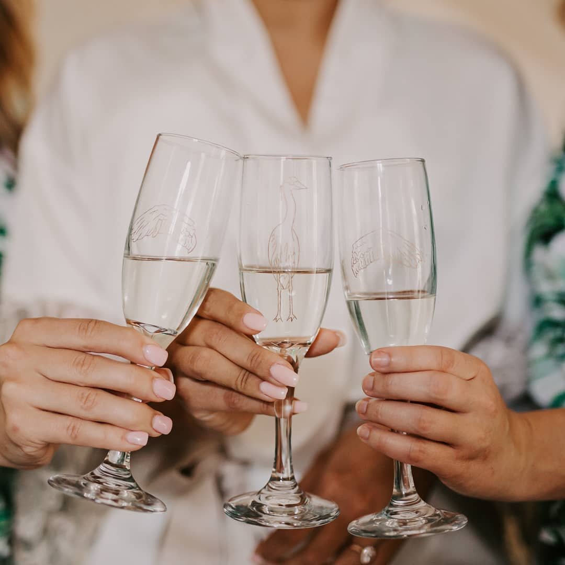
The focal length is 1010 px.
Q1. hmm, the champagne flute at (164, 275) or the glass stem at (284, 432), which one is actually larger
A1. champagne flute

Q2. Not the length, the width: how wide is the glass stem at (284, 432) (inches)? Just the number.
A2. 0.4

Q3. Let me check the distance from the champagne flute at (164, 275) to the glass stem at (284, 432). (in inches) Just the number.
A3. 4.6

